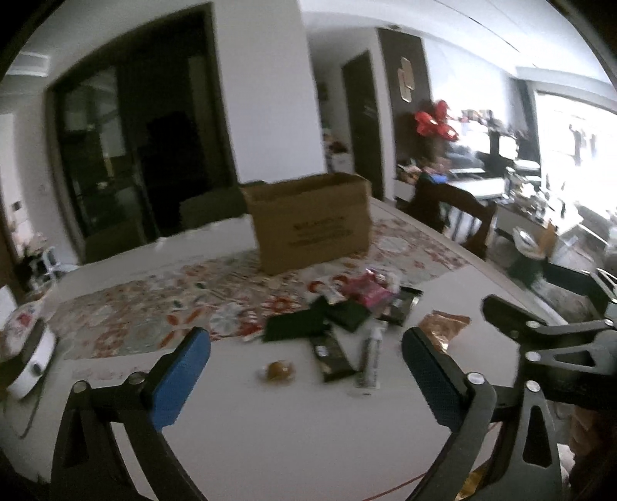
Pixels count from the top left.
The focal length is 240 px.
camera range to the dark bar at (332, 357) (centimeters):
27.1
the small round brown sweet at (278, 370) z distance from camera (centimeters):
26.1
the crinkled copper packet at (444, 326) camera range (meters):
0.252
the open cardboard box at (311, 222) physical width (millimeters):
227
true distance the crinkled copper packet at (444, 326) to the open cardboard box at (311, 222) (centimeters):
28.6
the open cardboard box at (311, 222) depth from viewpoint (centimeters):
43.1
